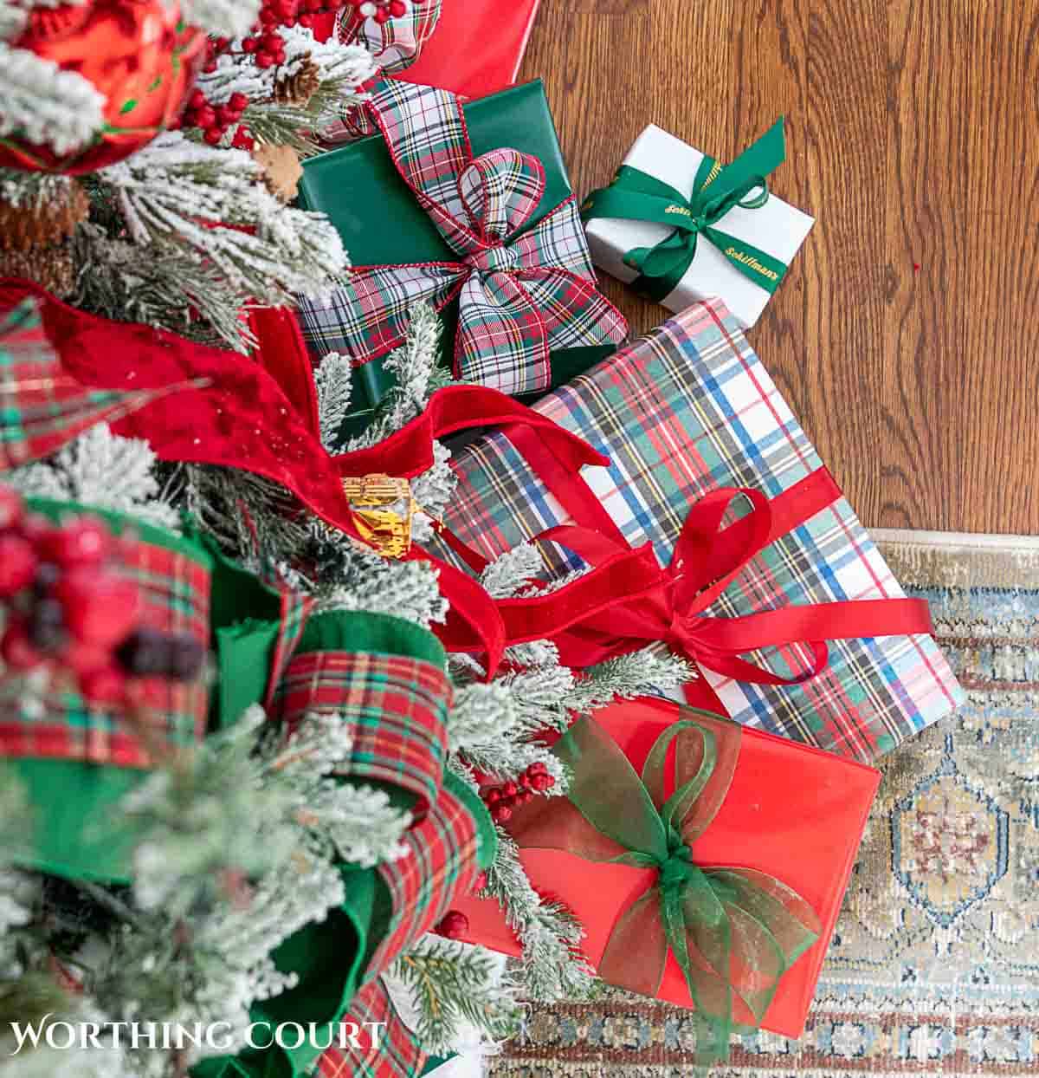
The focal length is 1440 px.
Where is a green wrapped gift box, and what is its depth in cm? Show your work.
Location: (412, 229)
Edge pixels: (309, 348), (545, 96)
Size in the image = √((545 - 309)² + (348 - 96)²) = 345 px
Real size ≈ 25.0 cm
Distance from the camera = focal length · real size / size in the image = 1440 · 25.0 / 345 = 104.3 cm
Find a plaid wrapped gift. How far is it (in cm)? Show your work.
Location: (672, 469)
Edge pixels: (564, 387), (935, 719)
Size in the image = √((935 - 564)² + (719 - 387)²) = 498 px
Real size ≈ 35.4 cm
Distance from the camera = focal length · real size / size in the image = 1440 · 35.4 / 498 = 102.4 cm
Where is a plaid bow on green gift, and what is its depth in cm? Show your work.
Location: (487, 246)
Edge pixels: (371, 100), (548, 385)
Size in the image = √((548 - 371)² + (385 - 100)²) = 335 px
Real size ≈ 23.9 cm
Distance from the camera = focal length · real size / size in the image = 1440 · 23.9 / 335 = 102.7 cm
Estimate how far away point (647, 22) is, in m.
1.15
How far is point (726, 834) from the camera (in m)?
0.97
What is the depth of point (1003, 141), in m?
1.16
